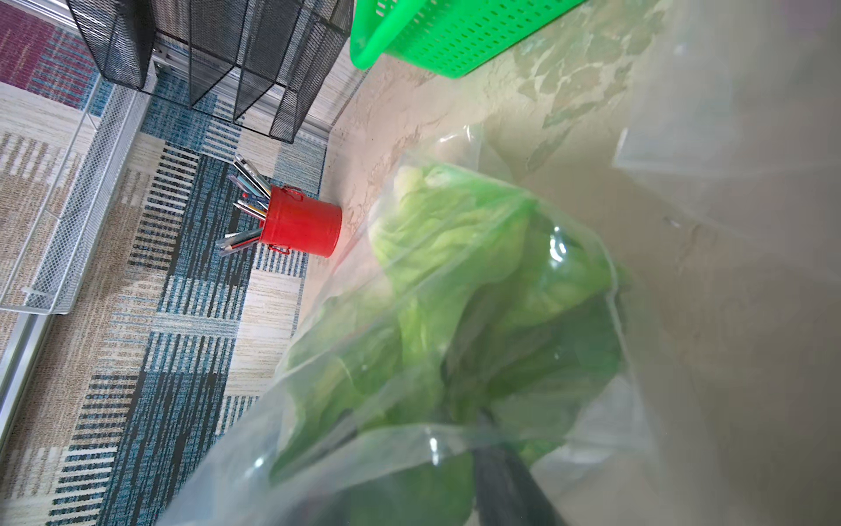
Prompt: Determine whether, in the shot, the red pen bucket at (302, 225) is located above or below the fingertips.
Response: The red pen bucket at (302, 225) appears above the fingertips in the shot.

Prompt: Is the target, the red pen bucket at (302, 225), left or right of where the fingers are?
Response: I'd say left.

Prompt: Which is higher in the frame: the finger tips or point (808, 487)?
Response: In the frame, the finger tips appear higher than point (808, 487).

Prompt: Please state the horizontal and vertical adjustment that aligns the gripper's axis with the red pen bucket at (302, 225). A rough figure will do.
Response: Move the gripper 19 centimeters left and 8 centimeters down.

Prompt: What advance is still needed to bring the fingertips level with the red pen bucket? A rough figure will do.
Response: Looks like 39 centimeters.

